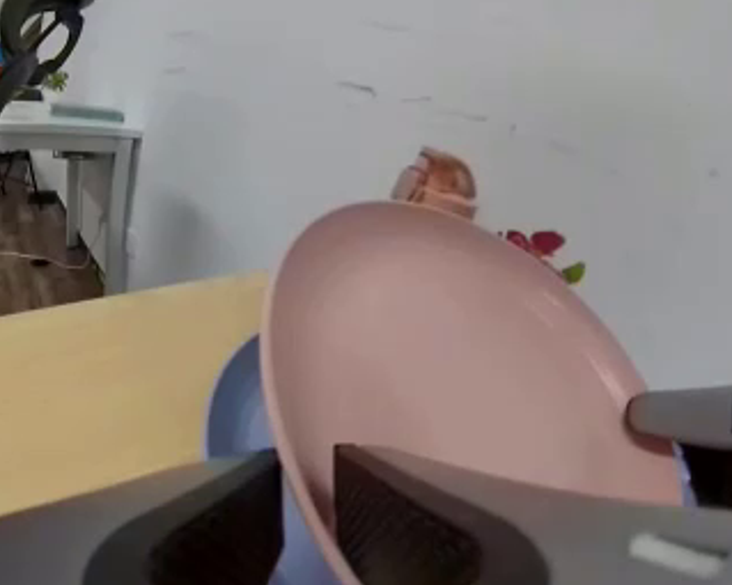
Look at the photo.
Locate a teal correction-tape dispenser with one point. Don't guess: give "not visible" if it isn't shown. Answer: not visible
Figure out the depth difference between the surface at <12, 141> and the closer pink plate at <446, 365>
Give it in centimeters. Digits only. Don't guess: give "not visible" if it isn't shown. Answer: 38.5
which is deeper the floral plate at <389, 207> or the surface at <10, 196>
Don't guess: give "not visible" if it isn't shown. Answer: not visible
